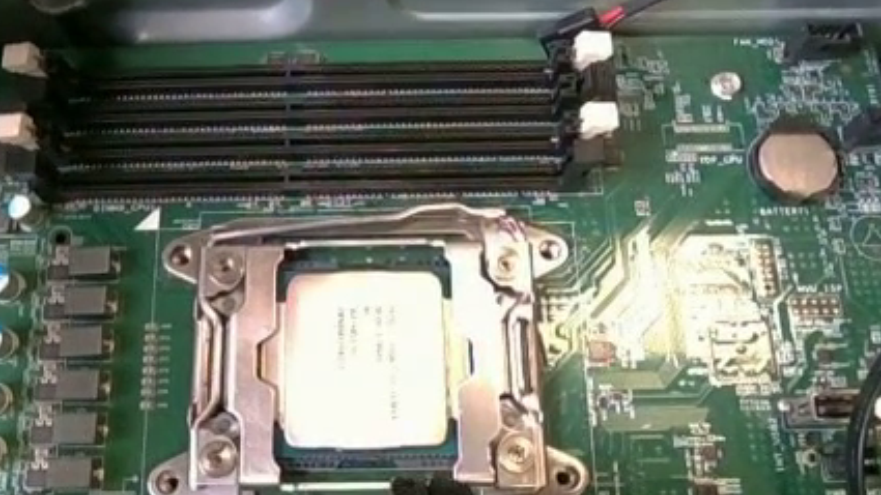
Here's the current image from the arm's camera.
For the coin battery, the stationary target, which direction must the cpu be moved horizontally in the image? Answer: right
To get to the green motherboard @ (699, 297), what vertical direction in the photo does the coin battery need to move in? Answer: down
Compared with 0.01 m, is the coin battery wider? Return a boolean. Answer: true
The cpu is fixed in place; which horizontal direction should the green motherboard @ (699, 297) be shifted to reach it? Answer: left
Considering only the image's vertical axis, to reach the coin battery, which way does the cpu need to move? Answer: up
